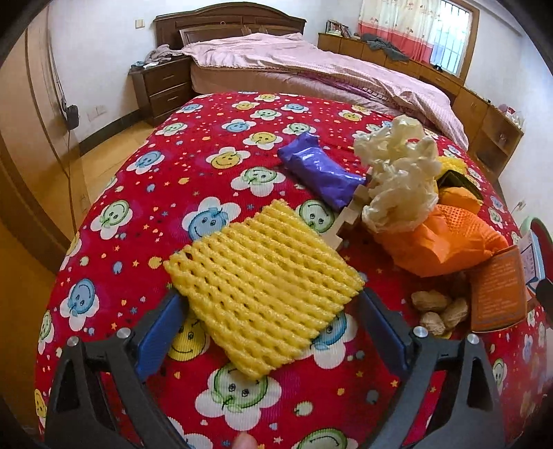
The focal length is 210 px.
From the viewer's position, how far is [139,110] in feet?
4.600

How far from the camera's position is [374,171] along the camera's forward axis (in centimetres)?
12.0

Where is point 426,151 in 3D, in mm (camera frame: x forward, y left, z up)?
(93, -88, 45)

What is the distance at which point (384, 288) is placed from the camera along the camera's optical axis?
117 mm

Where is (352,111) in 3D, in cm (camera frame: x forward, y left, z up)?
(29.5, -12.8, 19.3)

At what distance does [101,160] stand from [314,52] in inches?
80.41

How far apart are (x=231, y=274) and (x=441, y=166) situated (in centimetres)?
13.3

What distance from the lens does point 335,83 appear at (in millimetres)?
802

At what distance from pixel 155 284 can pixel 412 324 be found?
16.0 cm

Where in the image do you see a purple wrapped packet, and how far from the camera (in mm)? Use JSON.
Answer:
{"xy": [320, 169], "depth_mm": 153}

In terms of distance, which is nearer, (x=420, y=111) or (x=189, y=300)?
(x=189, y=300)

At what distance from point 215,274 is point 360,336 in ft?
0.277

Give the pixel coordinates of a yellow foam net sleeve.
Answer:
(263,280)

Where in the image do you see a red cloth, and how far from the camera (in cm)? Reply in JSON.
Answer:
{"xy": [214, 193], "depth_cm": 15.7}

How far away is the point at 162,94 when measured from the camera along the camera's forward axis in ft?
4.015

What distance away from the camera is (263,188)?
16.1cm

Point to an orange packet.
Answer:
(498, 290)

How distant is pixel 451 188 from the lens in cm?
12.7

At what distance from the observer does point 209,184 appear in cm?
16.3

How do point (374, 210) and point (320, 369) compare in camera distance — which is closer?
point (320, 369)

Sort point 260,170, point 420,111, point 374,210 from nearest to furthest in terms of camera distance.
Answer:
point 374,210, point 260,170, point 420,111
